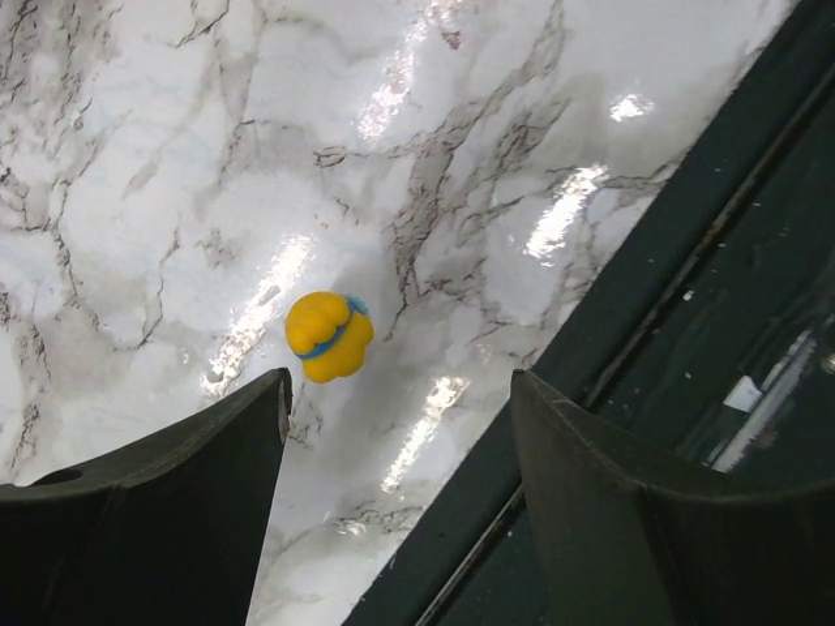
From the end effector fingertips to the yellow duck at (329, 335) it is 4 centimeters.
